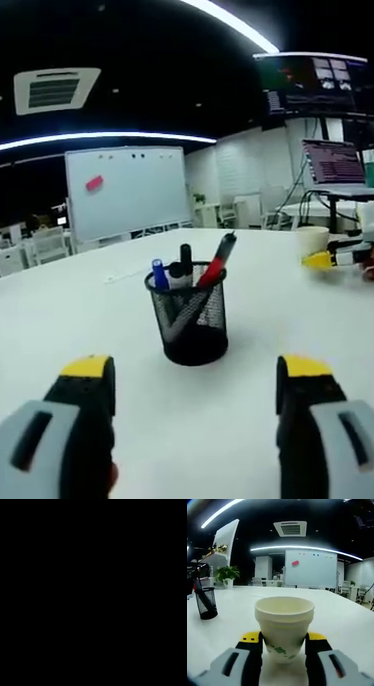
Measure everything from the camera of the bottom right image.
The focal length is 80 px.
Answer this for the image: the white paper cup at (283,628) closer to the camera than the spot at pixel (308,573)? Yes.
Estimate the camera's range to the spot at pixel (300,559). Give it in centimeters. Maybe 122.3 cm.
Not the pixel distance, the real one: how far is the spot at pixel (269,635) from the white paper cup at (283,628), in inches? I get 0.8 in.
